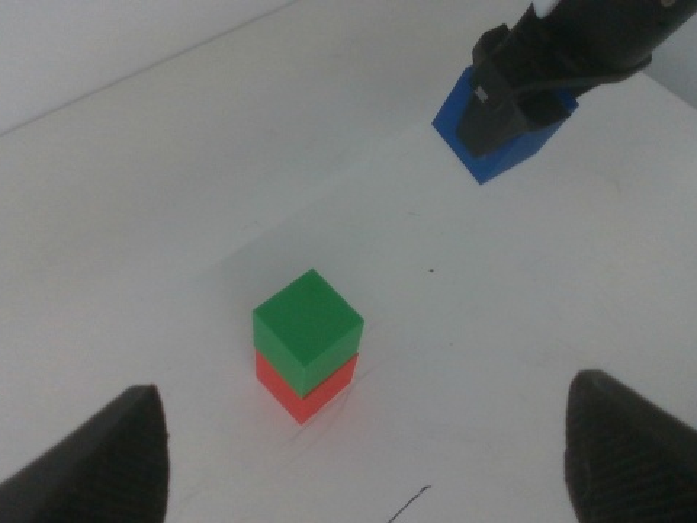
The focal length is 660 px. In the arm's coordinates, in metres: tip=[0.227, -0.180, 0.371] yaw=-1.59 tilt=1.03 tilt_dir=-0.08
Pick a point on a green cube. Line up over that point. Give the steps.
Green cube: pixel (307, 321)
Where the gripper would land: below the picture
Offset right in the picture ≈ -0.012 m
Offset up in the picture ≈ 0.164 m
Picture right, in the arm's axes = (cos(yaw), sin(yaw)) = (cos(-1.59), sin(-1.59)) = (-0.019, -1.000)
Picture up, in the arm's axes = (-sin(yaw), cos(yaw)) = (1.000, -0.019)
Move = offset right * picture right + offset up * picture up = -0.012 * (-0.019, -1.000) + 0.164 * (1.000, -0.019) = (0.164, 0.009) m
Target = tip + move = (0.227, -0.180) + (0.164, 0.009) = (0.391, -0.171) m
Distance to move = sqrt(0.164^2 + 0.009^2) = 0.164 m
Lined up to begin with (within 0.02 m)? 0.164 >= 0.02, so no
